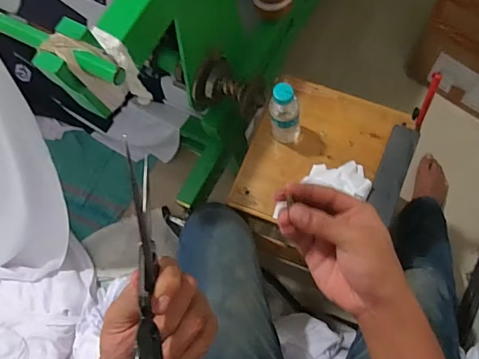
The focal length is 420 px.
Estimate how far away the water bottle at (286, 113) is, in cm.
70.0
